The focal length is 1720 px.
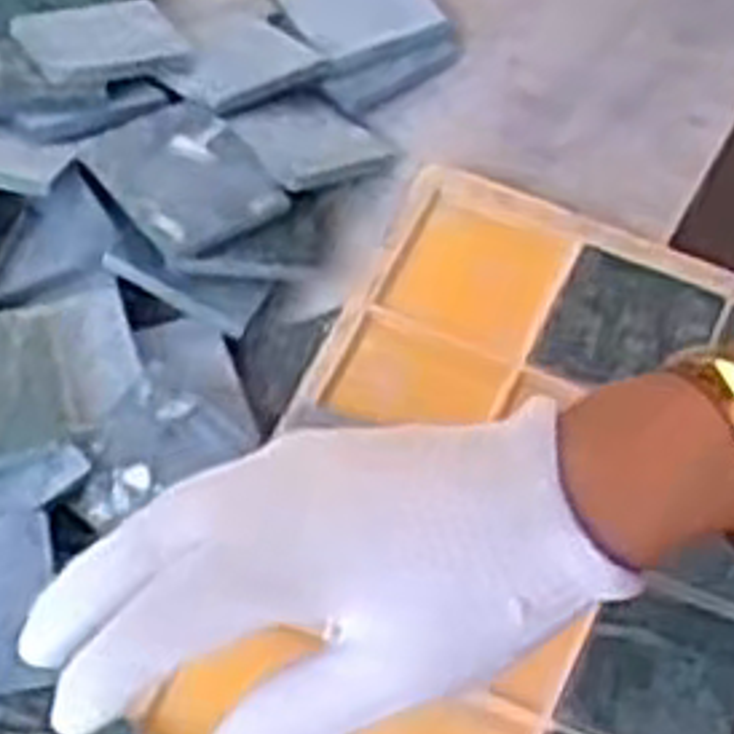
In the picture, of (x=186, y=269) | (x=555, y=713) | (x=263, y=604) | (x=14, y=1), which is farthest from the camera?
(x=14, y=1)

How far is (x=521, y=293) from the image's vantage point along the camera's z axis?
55.1 cm

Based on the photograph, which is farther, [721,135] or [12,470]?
[721,135]

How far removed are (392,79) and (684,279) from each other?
0.433 feet

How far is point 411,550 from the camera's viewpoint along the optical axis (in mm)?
389

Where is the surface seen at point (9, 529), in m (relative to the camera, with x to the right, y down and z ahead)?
(-0.100, 0.046, 0.491)

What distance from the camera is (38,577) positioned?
48.9 cm

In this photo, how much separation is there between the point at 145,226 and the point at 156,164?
0.02 meters

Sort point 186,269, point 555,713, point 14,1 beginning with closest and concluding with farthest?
point 555,713
point 186,269
point 14,1

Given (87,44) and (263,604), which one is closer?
(263,604)

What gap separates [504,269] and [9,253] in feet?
0.51

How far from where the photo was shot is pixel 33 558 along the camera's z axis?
1.605ft

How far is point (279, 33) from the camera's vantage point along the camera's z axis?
2.038 feet

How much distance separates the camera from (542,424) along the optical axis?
41.4 centimetres

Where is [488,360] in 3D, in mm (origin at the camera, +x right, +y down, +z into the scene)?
(38, -2, 541)

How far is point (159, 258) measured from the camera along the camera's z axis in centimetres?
54.7

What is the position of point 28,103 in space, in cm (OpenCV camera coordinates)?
(-10.7, -8.3, 57.0)

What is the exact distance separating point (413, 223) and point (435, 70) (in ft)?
0.25

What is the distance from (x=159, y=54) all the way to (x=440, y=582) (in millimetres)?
264

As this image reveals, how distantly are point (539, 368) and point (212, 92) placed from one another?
14.7 centimetres

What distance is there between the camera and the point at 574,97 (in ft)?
2.02

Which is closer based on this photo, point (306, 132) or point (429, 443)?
point (429, 443)

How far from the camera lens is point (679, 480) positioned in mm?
397
